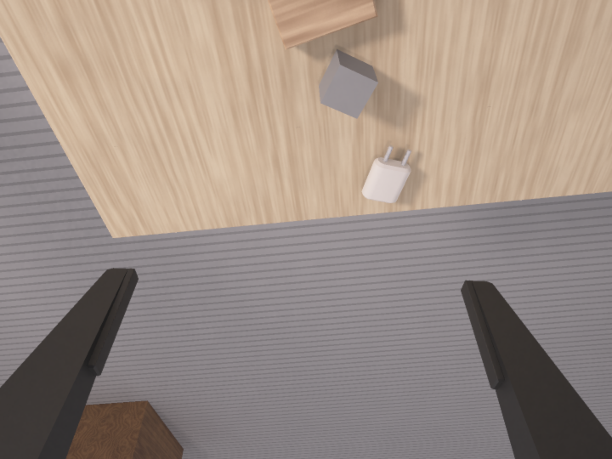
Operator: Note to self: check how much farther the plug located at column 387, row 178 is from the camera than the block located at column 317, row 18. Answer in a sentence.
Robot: The plug located at column 387, row 178 is 10.2cm farther back.
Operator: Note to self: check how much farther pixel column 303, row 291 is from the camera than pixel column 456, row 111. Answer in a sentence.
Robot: Pixel column 303, row 291 is 124.7cm farther back.
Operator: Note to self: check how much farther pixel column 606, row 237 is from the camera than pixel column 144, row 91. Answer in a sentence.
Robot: Pixel column 606, row 237 is 110.6cm farther back.
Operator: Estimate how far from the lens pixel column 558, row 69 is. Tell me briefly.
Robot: Somewhere near 37.2cm.
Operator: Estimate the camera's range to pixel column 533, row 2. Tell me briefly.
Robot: Somewhere near 33.6cm.
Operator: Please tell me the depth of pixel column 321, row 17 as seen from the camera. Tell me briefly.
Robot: Maybe 32.1cm.
